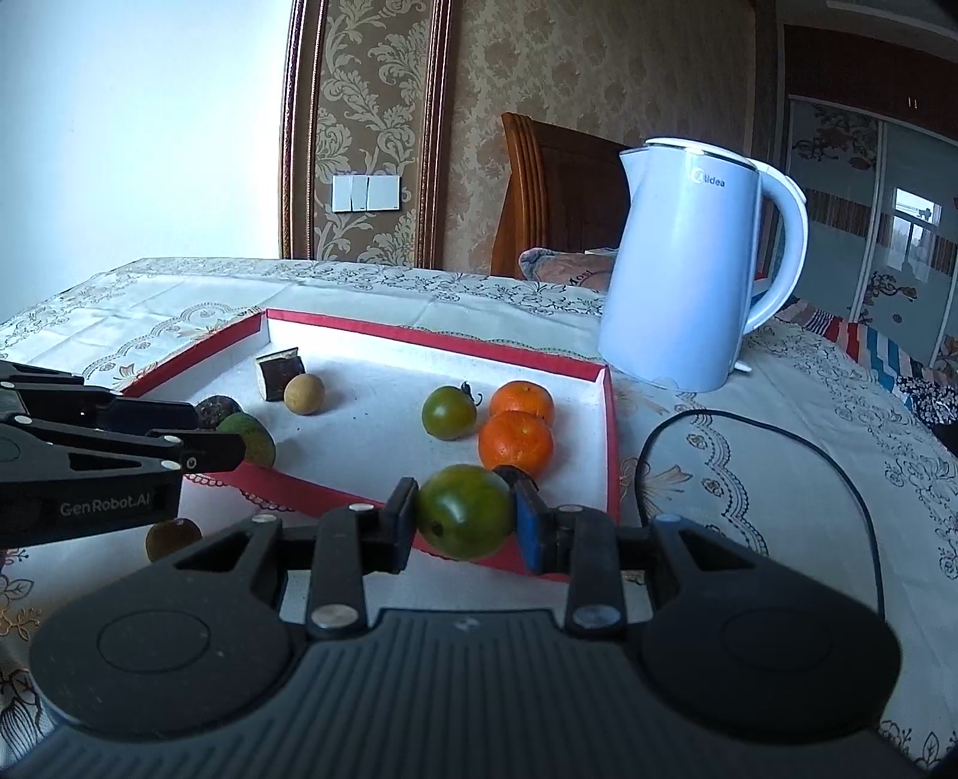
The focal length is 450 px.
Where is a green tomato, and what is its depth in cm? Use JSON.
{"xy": [464, 511], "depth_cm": 12.4}
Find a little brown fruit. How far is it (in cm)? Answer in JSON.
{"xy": [173, 536], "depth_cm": 17.1}
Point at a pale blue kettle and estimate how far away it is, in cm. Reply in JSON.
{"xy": [682, 270], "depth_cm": 36.7}
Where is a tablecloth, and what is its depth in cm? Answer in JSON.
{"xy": [749, 479], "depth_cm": 27.2}
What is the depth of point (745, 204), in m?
0.328
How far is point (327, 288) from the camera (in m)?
0.572
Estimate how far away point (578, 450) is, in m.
0.293
